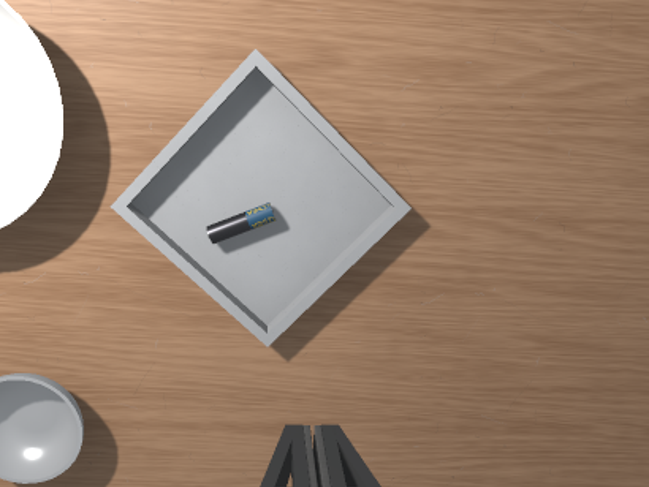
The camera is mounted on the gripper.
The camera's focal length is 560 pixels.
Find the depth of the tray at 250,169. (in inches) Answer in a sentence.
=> From where the picture was taken, the tray at 250,169 is about 16.0 inches away.
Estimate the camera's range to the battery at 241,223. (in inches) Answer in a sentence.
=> Seen from the camera, the battery at 241,223 lies at a depth of 15.8 inches.
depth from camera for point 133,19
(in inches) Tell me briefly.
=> From the lens, point 133,19 is about 14.9 inches away.
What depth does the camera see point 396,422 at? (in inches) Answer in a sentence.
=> The distance between the camera and point 396,422 comes out to 18.5 inches.
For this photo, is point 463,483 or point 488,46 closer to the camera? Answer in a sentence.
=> For point 463,483 versus point 488,46, closer to the camera is point 488,46.
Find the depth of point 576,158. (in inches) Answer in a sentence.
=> Seen from the camera, point 576,158 lies at a depth of 17.1 inches.
